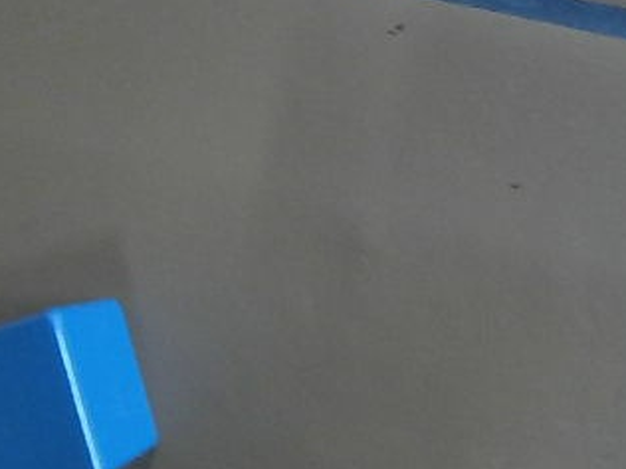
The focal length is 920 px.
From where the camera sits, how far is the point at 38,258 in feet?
1.069

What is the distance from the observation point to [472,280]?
11.86 inches

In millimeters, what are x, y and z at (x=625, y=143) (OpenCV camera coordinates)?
(103, -30, 293)

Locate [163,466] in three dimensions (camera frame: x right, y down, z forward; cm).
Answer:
(-5.0, 7.8, 31.9)

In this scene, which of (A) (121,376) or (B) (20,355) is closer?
(B) (20,355)

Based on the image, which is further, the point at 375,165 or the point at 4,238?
the point at 4,238

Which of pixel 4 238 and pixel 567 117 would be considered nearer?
pixel 567 117

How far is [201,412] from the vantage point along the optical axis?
0.317m

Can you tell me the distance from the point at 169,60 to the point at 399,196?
0.092 meters

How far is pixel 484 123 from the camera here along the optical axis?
0.986 feet

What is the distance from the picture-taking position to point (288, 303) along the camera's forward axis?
0.312 meters

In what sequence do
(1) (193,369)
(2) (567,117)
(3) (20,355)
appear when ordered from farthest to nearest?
(1) (193,369), (2) (567,117), (3) (20,355)

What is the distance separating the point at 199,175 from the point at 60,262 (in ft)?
0.186

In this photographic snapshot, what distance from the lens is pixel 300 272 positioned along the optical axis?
0.311 metres

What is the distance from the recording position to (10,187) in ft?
1.074

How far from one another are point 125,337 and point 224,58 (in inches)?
3.92

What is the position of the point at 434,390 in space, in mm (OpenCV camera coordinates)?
(40, 52, 303)

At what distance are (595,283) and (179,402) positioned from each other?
0.145 meters

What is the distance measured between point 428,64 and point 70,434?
0.160 meters

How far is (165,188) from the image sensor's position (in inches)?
12.54

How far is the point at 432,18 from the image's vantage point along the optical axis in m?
0.303

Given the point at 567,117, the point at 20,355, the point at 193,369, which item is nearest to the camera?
the point at 20,355
